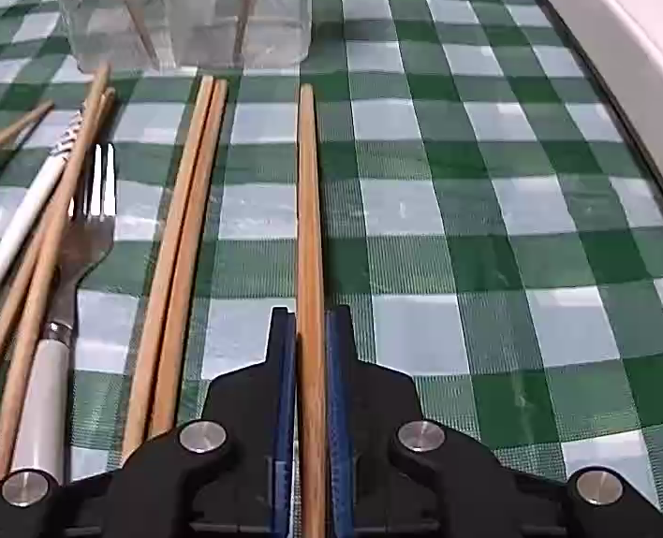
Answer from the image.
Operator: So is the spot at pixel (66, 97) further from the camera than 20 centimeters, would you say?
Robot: yes
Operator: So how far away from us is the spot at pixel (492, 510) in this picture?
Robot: about 6.6 centimeters
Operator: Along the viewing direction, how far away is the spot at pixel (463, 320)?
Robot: about 19.9 centimeters
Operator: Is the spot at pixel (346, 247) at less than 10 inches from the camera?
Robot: yes
